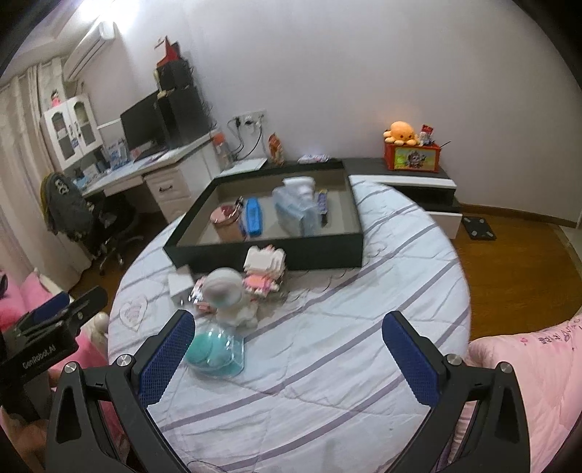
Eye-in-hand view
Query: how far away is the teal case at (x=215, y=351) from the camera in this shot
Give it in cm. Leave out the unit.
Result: 19.6
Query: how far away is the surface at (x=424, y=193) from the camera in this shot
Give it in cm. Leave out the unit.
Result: 102.1
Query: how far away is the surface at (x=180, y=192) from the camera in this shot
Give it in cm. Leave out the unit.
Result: 116.2
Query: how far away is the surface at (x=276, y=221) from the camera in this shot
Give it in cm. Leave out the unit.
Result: 37.8
